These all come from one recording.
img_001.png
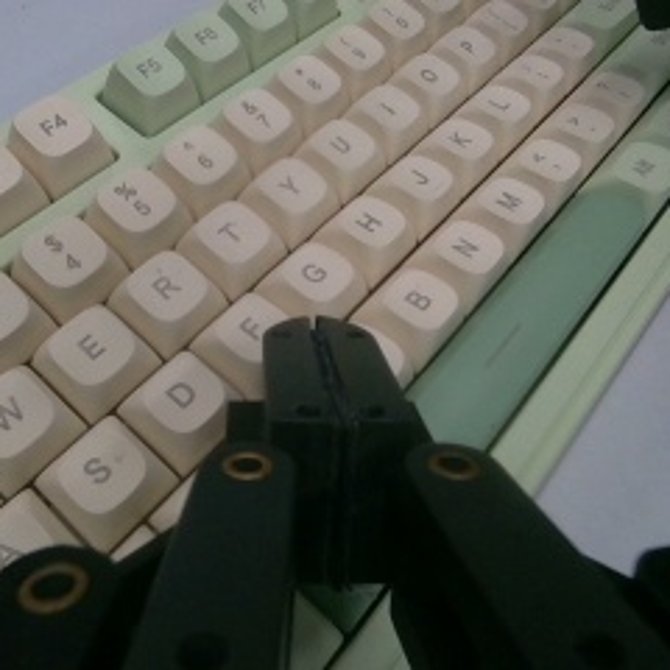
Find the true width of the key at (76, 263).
1.8 centimeters
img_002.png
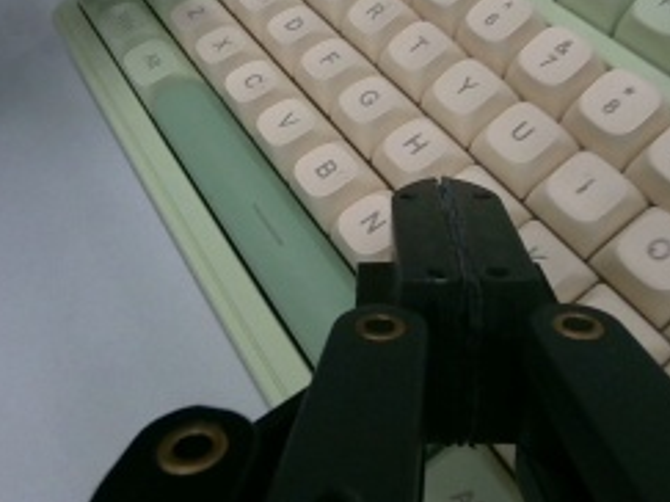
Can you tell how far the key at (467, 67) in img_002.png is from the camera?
14.5 centimeters
